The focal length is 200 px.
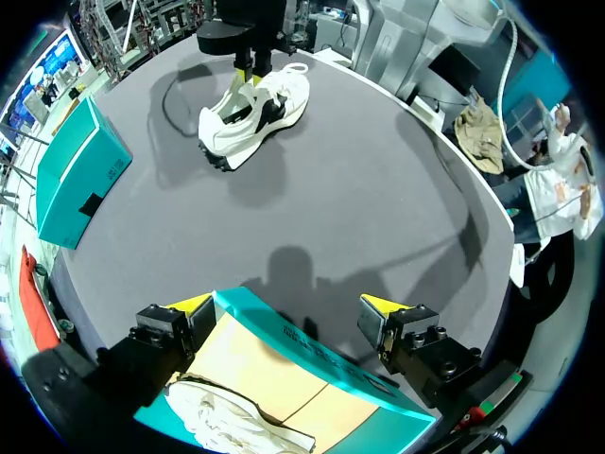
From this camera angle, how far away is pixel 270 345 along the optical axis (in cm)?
15.6

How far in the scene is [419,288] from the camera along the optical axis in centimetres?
32.0

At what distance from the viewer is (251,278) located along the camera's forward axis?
30.5 cm

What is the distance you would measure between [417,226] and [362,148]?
0.648 feet

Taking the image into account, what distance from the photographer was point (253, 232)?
1.064 ft

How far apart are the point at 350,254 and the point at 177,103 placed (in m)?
0.562

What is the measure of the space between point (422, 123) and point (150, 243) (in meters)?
0.732

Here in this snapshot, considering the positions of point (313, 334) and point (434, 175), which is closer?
point (313, 334)

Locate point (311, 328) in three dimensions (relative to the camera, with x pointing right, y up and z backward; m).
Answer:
(0.024, -0.163, -0.291)

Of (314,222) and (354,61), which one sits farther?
(354,61)

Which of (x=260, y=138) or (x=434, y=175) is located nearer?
(x=260, y=138)

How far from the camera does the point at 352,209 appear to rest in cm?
34.8

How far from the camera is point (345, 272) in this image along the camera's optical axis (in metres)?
0.319

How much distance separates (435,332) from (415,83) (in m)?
0.993

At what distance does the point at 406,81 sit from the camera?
60.6 centimetres

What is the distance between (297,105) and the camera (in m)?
0.356

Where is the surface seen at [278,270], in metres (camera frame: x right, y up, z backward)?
(-0.028, -0.070, -0.311)
